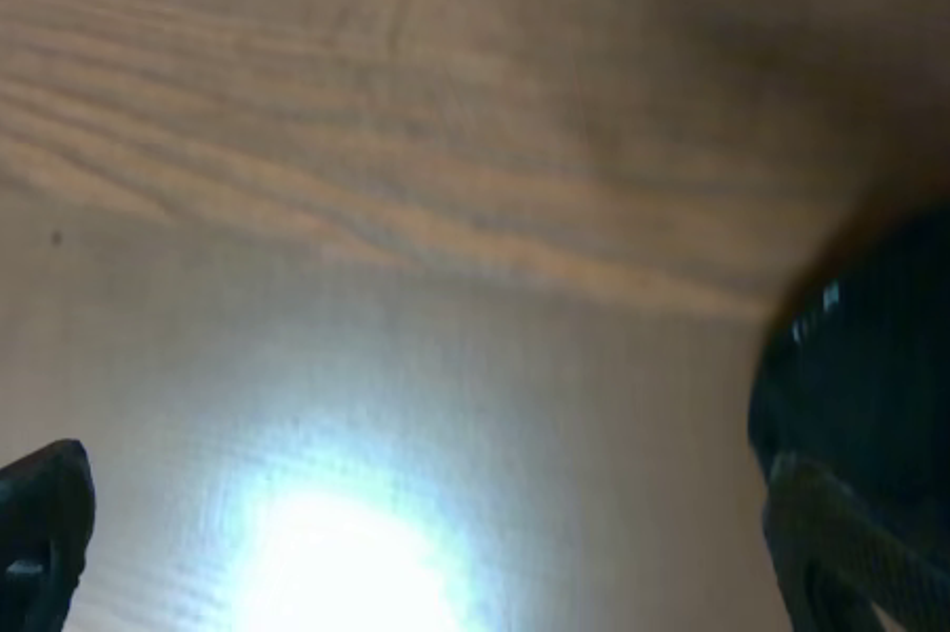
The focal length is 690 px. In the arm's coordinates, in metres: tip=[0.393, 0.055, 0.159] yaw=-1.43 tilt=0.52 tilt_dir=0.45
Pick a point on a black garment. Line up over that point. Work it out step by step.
Black garment: at (932, 376)
Spot straight below the gripper: (503, 371)
Offset right in the image: about 0.125 m
Offset up in the image: about 0.007 m
Image right, in the arm's axes = (cos(yaw), sin(yaw)) = (cos(-1.43), sin(-1.43)) = (0.140, -0.990)
Image up, in the arm's axes = (-sin(yaw), cos(yaw)) = (0.990, 0.140)
Move = offset right * image right + offset up * image up = 0.125 * (0.140, -0.990) + 0.007 * (0.990, 0.140) = (0.024, -0.123) m
Goal = tip + move = (0.393, 0.055) + (0.024, -0.123) = (0.417, -0.068) m
Distance to move = sqrt(0.024^2 + (-0.123)^2) = 0.125 m
Lined up already (within 0.02 m)? 0.125 >= 0.02, so no
